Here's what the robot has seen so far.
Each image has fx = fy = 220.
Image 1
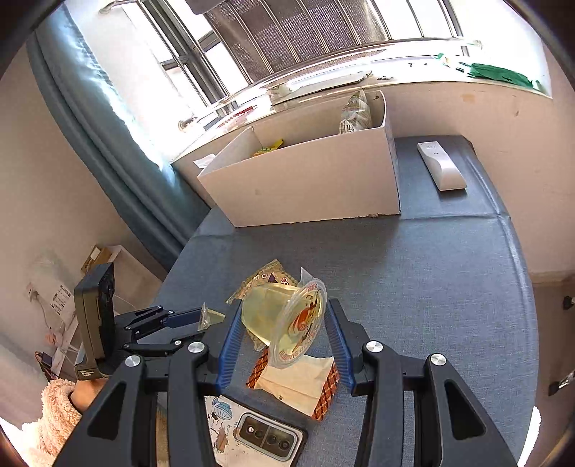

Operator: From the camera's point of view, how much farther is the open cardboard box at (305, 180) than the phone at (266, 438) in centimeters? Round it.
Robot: 12
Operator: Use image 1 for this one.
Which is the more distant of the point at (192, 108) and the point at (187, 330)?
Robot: point at (192, 108)
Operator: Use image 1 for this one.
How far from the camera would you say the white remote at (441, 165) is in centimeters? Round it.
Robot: 24
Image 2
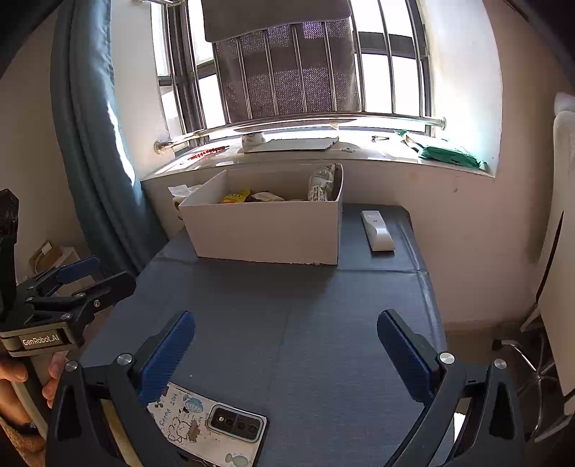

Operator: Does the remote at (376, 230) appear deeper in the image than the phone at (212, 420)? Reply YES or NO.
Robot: YES
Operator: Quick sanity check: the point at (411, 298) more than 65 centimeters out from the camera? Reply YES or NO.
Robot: NO
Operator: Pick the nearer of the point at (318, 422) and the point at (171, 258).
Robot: point at (318, 422)
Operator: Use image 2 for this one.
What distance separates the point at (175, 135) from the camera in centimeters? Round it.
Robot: 90
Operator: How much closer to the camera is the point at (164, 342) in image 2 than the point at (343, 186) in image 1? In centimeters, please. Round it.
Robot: 18
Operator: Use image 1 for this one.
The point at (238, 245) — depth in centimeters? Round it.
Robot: 36
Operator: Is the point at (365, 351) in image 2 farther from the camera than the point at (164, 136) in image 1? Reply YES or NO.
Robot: NO
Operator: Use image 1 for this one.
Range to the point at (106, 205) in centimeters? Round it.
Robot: 79
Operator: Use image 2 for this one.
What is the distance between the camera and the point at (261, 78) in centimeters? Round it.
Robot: 76
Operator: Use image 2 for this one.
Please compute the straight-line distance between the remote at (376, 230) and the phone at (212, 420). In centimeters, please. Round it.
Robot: 40
